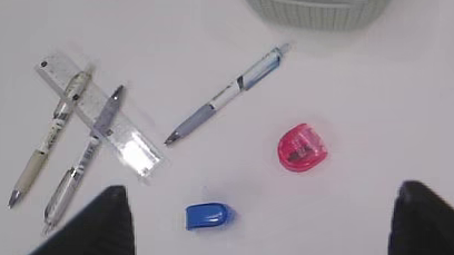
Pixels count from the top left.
how far forward must the claw go to be level with the red pencil sharpener
Roughly is fine. 31 centimeters
Sideways distance, fingertips to the red pencil sharpener? Roughly is fine. right by 4 centimeters
